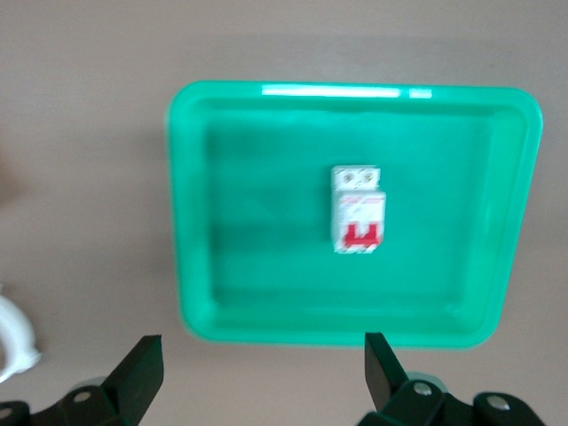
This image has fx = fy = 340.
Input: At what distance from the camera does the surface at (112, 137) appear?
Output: about 34 cm
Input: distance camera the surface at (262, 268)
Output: about 37 cm
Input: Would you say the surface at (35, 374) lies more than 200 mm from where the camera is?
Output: yes
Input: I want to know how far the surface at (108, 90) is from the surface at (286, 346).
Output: about 33 cm
